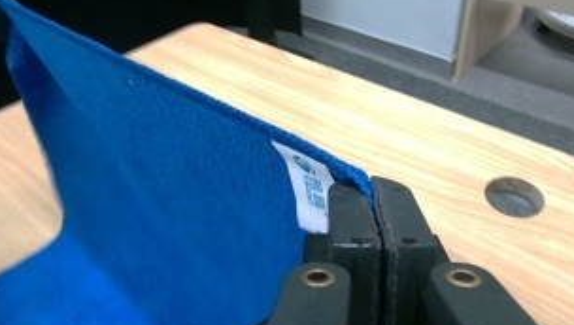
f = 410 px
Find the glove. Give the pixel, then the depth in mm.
This image doesn't seem to have a glove in it.
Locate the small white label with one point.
(308, 188)
